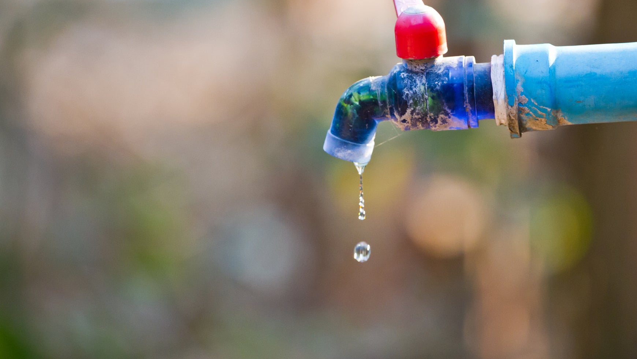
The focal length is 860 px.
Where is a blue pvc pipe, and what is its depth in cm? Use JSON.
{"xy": [573, 85], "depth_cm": 32.2}
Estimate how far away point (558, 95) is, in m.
0.324
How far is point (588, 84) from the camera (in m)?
0.321
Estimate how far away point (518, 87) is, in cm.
32.5
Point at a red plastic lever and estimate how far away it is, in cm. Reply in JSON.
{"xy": [414, 19], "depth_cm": 35.1}
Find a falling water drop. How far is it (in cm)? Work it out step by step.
Location: (361, 190)
Edges: (358, 162), (362, 220)
Size in the image = √((362 − 358)² + (220 − 162)²) = 58 px
Real size ≈ 2.8 cm
Depth = focal length × real size ÷ size in the image = 860 × 2.8 ÷ 58 = 41.5 cm
